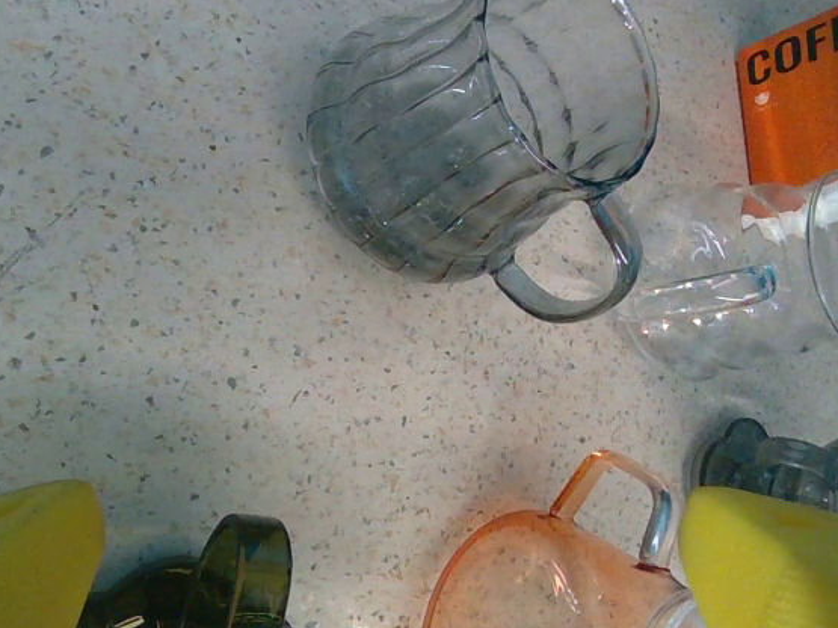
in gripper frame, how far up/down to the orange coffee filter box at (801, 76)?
0.033 m up
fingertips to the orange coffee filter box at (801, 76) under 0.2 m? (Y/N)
N
